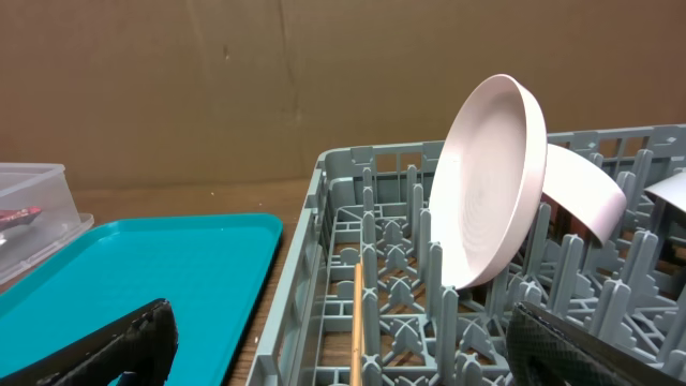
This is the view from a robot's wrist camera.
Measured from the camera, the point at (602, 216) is 0.30 m away.
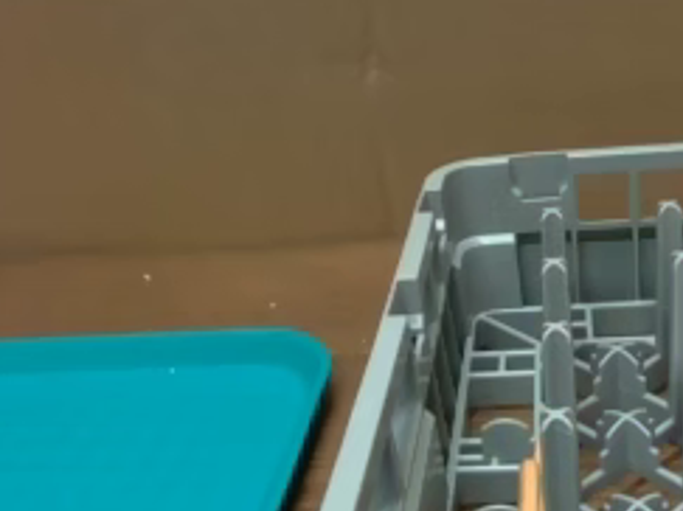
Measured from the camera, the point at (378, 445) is 0.27 m away.
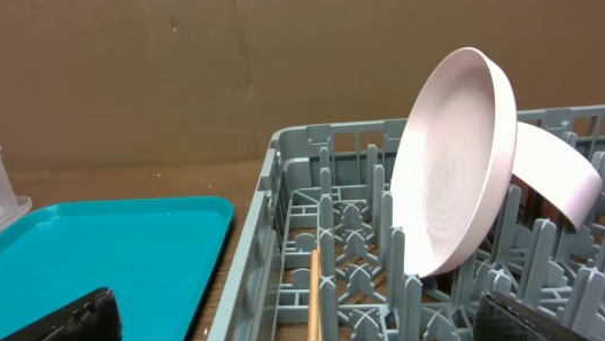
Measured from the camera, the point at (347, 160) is 0.49 m away.
